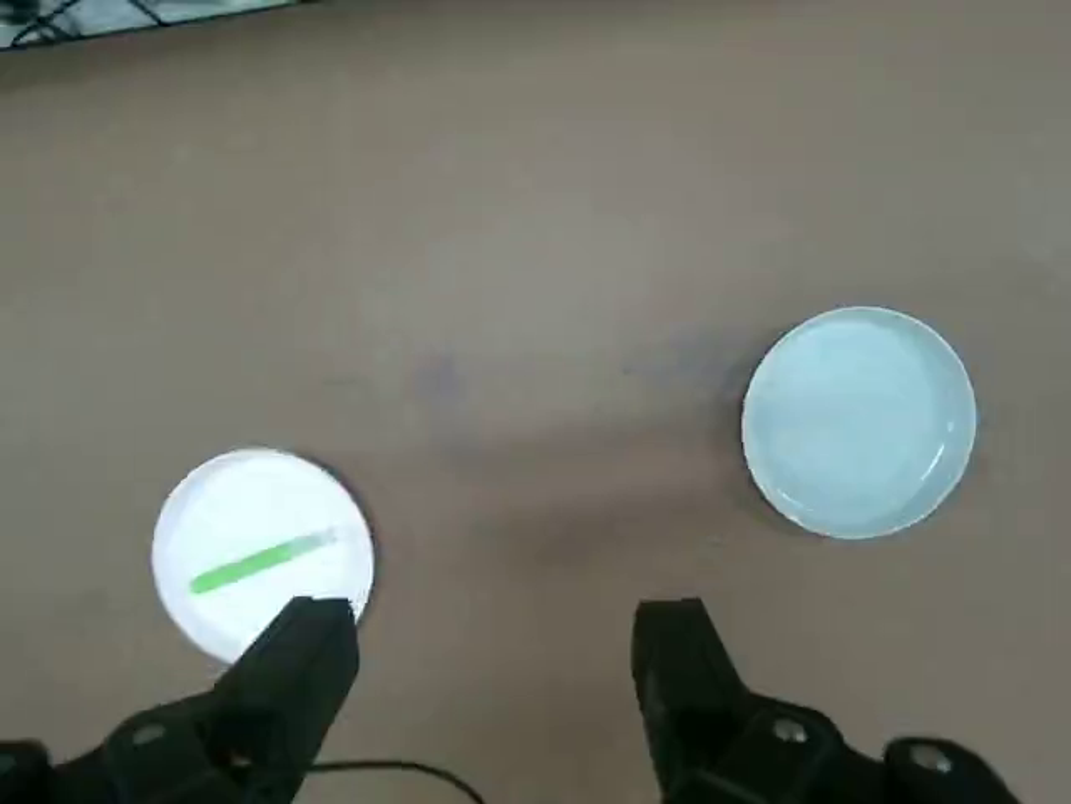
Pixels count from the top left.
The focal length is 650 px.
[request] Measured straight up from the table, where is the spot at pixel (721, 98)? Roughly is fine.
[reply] 0 cm
